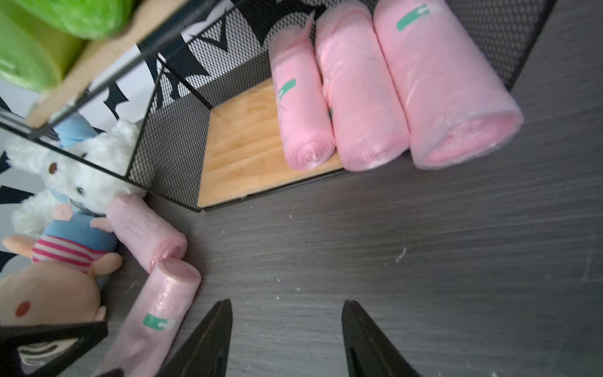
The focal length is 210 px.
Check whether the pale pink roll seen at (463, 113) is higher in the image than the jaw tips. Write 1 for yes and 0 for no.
1

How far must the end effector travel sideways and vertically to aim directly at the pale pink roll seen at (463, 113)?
right by 9.4 centimetres / up by 7.1 centimetres

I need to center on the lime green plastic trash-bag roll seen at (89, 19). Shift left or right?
left

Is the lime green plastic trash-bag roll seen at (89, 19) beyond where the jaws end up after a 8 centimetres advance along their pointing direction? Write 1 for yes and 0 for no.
0

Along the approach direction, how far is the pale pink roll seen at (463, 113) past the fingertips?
6.0 centimetres

